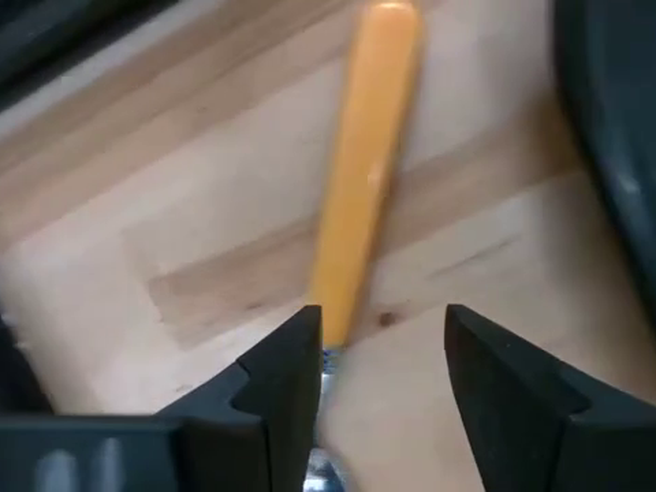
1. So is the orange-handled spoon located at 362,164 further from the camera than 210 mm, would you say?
No
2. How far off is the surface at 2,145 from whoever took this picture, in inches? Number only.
5.7
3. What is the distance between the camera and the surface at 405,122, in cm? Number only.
12.5
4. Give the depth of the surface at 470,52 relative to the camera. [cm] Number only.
12.1
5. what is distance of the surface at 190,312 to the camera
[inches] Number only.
5.6
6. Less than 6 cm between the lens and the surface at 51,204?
No
